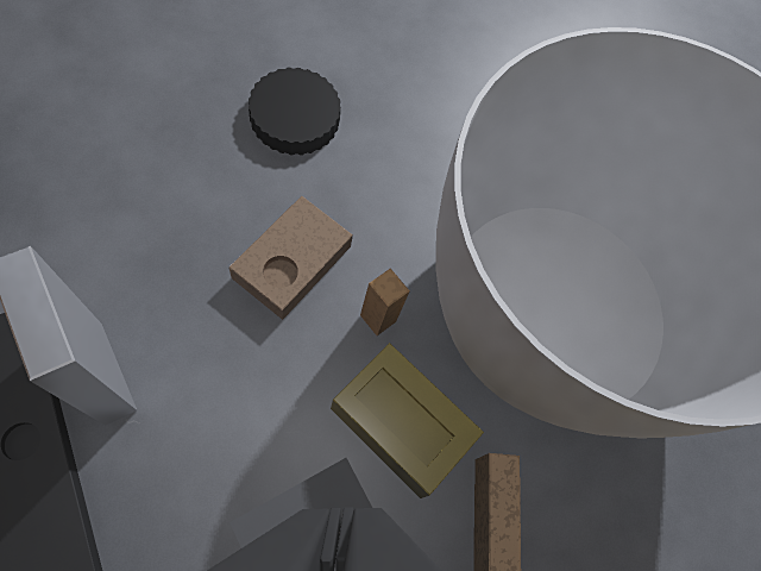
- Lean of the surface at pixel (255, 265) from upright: 90 degrees
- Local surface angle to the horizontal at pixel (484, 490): 89 degrees
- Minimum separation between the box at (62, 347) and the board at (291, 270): 7.4 cm
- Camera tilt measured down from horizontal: 67 degrees
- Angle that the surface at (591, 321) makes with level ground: 0 degrees
